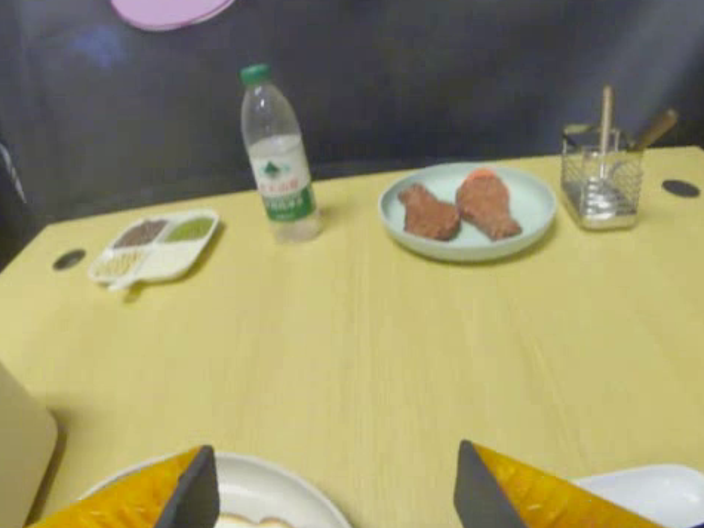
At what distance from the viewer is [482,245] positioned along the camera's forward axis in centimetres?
49.4

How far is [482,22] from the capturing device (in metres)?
0.69

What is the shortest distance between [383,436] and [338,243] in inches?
12.35

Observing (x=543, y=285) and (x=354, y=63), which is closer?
(x=543, y=285)

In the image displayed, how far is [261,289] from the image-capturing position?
52.1cm

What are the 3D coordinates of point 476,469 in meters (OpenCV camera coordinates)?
(0.036, 0.068, 0.126)

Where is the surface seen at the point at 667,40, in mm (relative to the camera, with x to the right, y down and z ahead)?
(564, -457, 642)

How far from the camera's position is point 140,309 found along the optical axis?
1.687 feet

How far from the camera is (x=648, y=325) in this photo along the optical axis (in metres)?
0.39

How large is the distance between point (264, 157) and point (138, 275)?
224 millimetres

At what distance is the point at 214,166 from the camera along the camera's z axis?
0.86 m

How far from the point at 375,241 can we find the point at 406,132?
13.03 inches

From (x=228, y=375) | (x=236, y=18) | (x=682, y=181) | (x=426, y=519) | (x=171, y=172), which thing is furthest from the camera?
(x=171, y=172)

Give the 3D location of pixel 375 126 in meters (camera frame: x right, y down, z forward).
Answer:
(0.042, -0.273, 0.812)

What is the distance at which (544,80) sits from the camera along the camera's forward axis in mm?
738

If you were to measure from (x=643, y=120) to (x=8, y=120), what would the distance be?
3.998ft

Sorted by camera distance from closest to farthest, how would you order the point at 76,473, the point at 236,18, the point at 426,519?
the point at 426,519, the point at 76,473, the point at 236,18

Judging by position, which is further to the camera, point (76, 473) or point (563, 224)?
point (563, 224)

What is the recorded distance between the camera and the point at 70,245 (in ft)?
2.37

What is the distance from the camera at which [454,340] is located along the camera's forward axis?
16.27 inches

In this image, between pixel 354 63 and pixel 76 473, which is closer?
pixel 76 473

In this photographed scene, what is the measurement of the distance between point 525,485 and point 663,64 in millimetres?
899

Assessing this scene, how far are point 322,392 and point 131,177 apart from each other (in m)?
0.70
